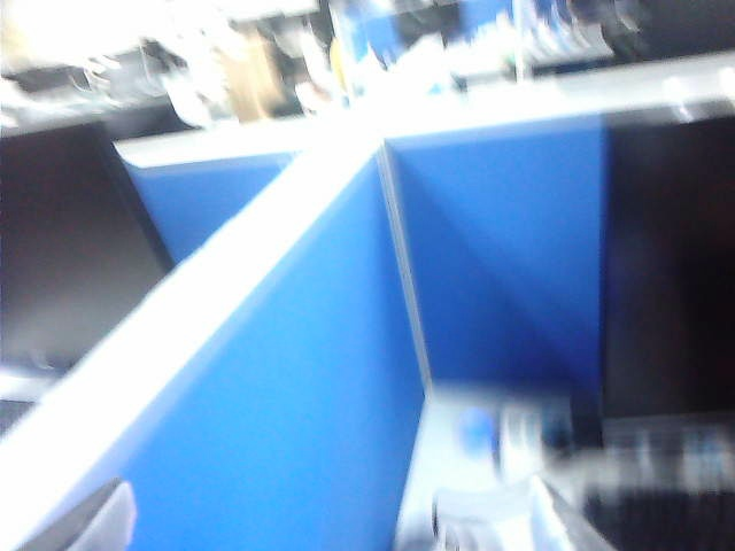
distance camera to the surface at x=155, y=405 (cm): 27.4
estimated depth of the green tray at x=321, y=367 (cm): can't see any green tray
direct distance the blue partition at x=288, y=401–the surface at x=350, y=361 (cm): 13.7
